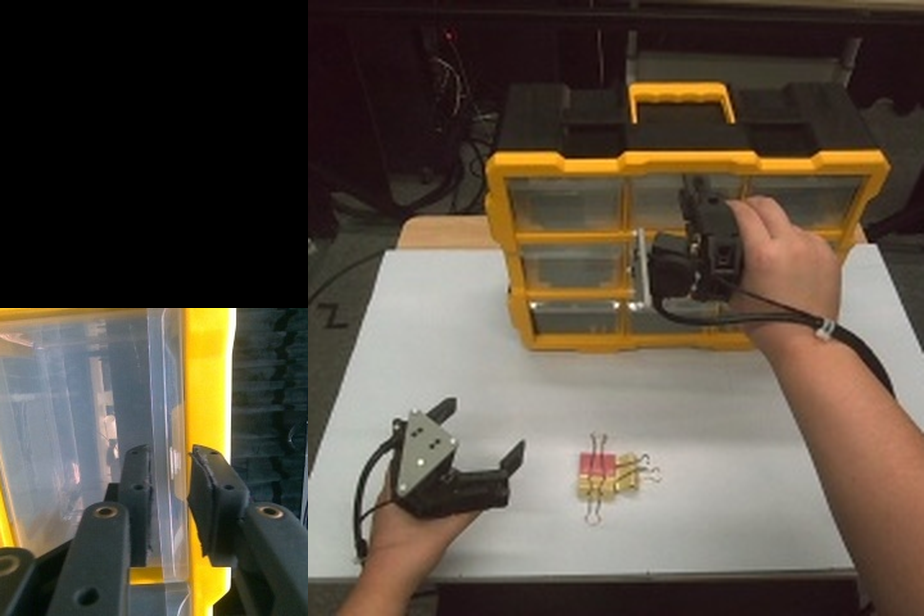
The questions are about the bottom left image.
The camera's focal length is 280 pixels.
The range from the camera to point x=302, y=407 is 1.91 m.
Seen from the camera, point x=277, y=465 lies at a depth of 1.99 m.
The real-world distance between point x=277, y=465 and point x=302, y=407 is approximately 0.42 m.
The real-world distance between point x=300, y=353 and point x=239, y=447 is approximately 0.72 m.
